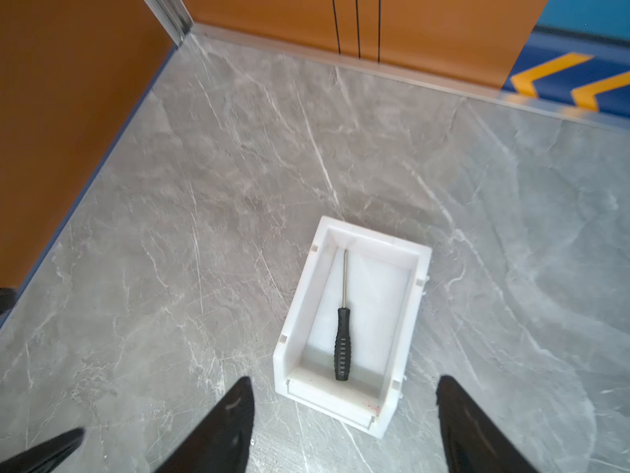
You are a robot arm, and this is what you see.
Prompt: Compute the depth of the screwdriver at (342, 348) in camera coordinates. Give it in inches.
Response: 12.6 inches

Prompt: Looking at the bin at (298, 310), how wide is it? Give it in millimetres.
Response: 129 millimetres

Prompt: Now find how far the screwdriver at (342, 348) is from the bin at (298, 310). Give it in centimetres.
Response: 7.5 centimetres

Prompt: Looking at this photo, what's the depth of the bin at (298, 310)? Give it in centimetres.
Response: 28.6 centimetres

